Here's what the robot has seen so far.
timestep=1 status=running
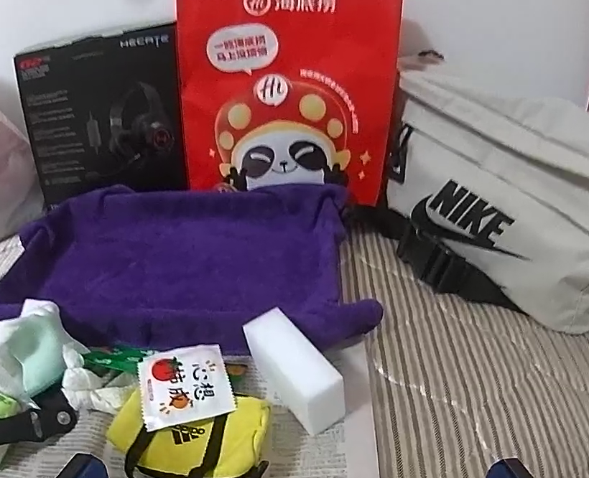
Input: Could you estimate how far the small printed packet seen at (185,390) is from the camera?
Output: Maybe 279 mm.
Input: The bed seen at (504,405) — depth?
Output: Maybe 305 mm.
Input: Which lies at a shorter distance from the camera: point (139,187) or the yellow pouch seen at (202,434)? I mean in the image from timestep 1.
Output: That's the yellow pouch seen at (202,434).
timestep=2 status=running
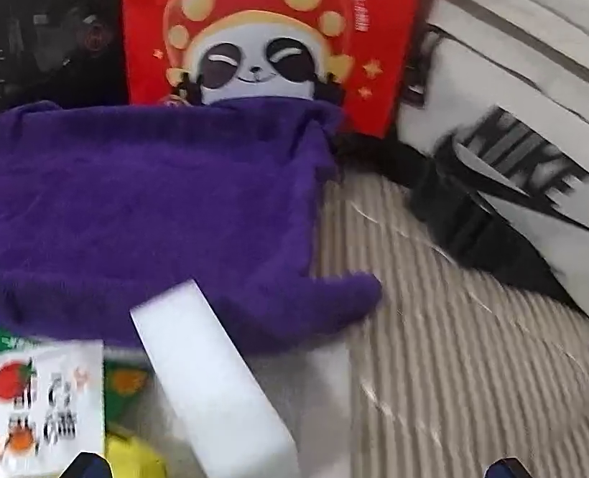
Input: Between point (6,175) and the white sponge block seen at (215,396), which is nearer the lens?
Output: I'd say the white sponge block seen at (215,396).
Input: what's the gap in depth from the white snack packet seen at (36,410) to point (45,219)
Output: Roughly 137 mm farther from the camera.
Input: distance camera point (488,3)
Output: 256 mm, roughly.
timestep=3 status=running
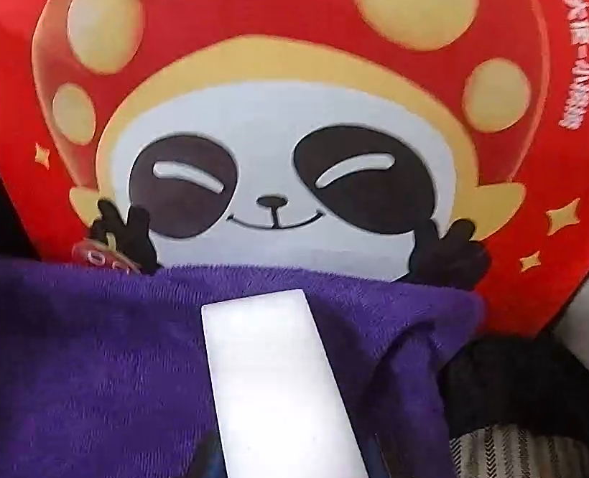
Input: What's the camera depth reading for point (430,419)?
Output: It's 120 mm away.
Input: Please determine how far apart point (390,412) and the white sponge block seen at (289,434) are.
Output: They're about 55 mm apart.
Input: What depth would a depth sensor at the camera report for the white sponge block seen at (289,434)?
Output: Around 84 mm.
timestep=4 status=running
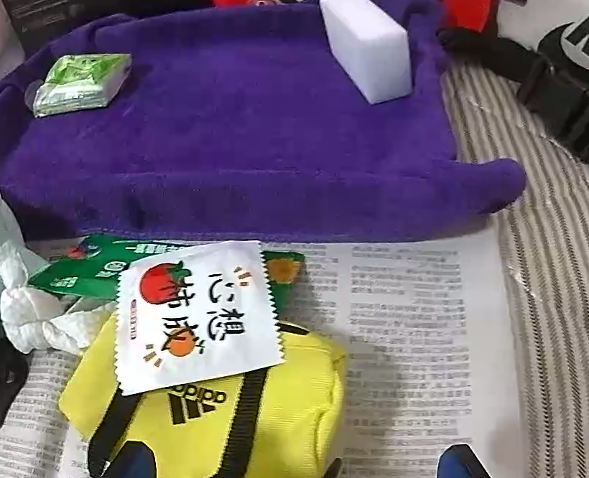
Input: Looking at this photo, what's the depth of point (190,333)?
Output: Estimated at 156 mm.
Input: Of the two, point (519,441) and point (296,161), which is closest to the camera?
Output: Pretty sure it's point (519,441).
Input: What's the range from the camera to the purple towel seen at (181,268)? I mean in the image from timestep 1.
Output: The purple towel seen at (181,268) sits about 439 mm away.
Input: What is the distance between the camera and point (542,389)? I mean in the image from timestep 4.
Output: The camera is 160 mm from point (542,389).
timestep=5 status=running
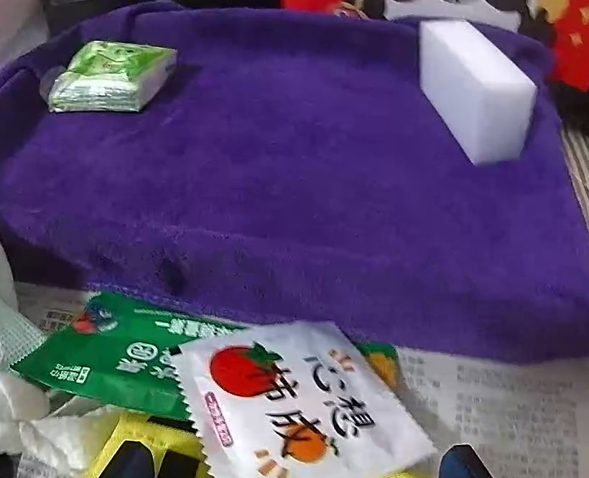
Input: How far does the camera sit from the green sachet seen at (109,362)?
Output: 131 mm, roughly.
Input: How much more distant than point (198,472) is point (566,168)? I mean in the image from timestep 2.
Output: by 74 mm
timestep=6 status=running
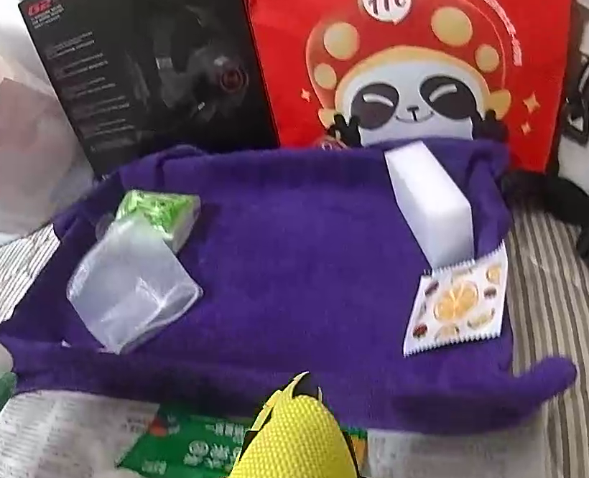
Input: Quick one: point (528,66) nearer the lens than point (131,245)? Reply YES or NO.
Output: YES.
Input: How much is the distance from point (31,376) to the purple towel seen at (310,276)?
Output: roughly 214 mm
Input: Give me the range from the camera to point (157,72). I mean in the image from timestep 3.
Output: Depth: 112 mm.
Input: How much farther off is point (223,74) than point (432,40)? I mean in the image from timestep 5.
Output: Point (223,74) sits 52 mm further back.
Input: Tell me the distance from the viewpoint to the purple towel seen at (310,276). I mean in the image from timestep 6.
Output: 299 mm.
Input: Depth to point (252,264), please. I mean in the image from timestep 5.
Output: I'd estimate 141 mm.
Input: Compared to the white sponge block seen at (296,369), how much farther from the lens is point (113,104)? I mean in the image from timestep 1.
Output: Just about 201 mm.
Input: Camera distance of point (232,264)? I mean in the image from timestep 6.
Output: About 322 mm from the camera.
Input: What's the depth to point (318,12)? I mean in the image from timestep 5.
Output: Somewhere near 274 mm.
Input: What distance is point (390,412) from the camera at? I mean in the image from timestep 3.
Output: Approximately 127 mm.
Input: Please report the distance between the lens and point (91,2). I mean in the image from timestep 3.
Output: The depth is 100 mm.
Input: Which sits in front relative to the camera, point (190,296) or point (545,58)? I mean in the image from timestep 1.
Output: Going with point (190,296).
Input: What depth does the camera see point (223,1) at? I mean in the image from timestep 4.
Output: 339 mm.
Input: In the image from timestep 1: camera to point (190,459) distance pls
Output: That's 245 mm.
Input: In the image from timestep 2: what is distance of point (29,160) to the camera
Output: The camera is 347 mm from point (29,160).
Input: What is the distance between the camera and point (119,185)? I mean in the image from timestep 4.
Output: About 204 mm from the camera.
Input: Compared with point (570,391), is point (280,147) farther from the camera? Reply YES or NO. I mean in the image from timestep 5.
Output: YES.
